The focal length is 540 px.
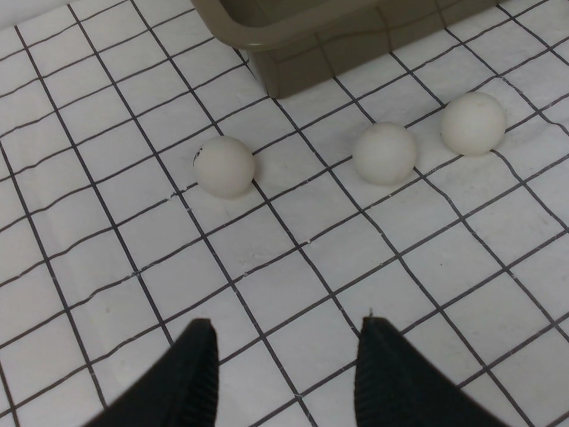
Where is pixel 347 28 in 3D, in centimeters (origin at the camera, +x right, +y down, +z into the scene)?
(4.0, -11.8, 35.0)

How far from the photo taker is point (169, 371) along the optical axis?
9.0 cm

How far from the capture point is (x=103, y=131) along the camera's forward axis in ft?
1.302

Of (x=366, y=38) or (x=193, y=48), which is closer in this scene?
(x=366, y=38)

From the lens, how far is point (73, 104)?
41.2cm

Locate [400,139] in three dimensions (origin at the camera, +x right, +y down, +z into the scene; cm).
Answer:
(7.1, -4.5, 33.7)

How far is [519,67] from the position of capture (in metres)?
0.401

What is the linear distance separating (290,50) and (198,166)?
9.3cm

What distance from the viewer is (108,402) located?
30.2cm

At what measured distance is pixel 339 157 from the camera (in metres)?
0.372

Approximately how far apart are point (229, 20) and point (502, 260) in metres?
0.214

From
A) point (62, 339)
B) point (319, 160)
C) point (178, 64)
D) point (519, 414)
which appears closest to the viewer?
point (519, 414)

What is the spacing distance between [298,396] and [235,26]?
0.211 metres

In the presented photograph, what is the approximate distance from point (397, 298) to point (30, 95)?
31.4 centimetres

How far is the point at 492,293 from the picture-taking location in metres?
0.319

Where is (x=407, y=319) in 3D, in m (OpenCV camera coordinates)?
(0.071, 0.061, 0.314)

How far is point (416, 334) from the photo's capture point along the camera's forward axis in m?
0.310

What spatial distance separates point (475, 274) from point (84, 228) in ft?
0.820

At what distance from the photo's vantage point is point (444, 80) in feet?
1.308

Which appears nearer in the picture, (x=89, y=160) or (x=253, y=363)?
(x=253, y=363)

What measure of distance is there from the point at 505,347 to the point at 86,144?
306 mm

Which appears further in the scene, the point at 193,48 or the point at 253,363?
the point at 193,48

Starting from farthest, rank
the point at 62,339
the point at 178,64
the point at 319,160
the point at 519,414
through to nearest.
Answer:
1. the point at 178,64
2. the point at 319,160
3. the point at 62,339
4. the point at 519,414
